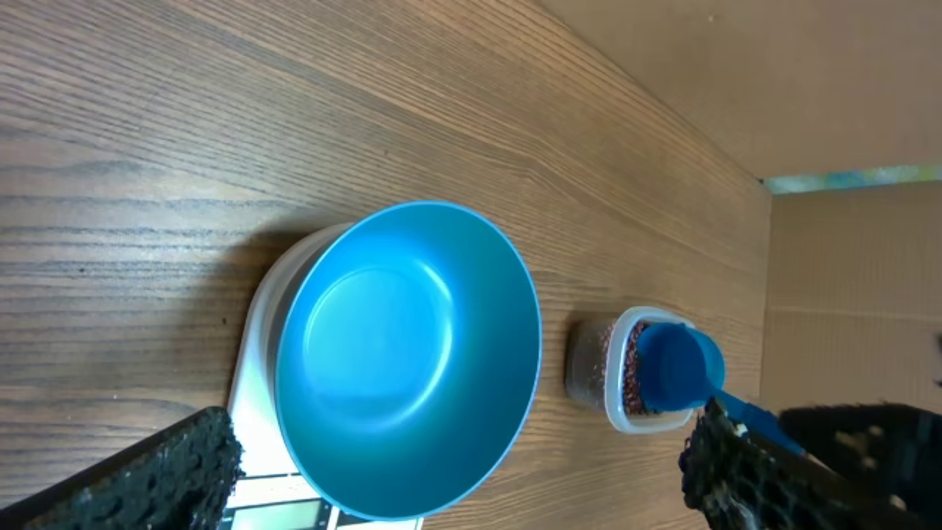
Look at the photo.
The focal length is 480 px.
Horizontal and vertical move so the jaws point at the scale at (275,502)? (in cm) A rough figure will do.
Left by 12 centimetres / down by 18 centimetres
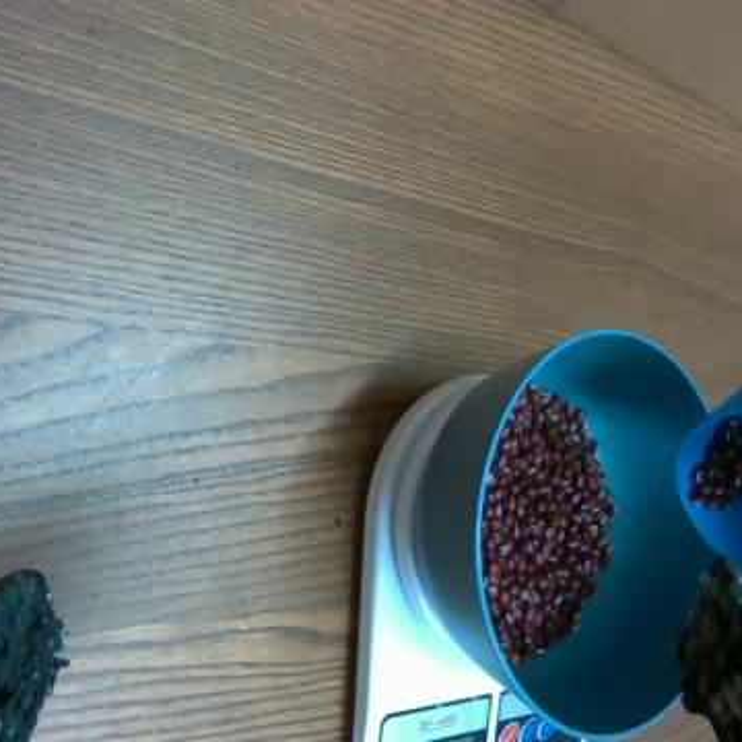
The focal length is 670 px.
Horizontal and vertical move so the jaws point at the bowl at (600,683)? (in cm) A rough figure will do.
Right by 10 centimetres / down by 19 centimetres
